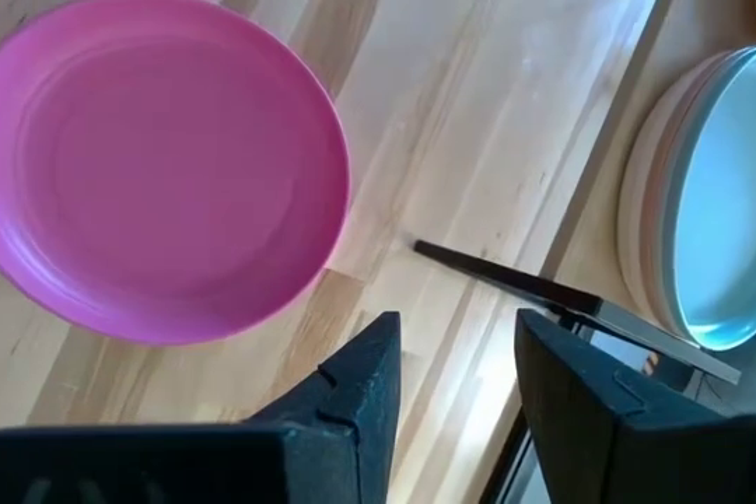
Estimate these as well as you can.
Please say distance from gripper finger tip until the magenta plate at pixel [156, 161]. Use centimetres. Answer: 24.2
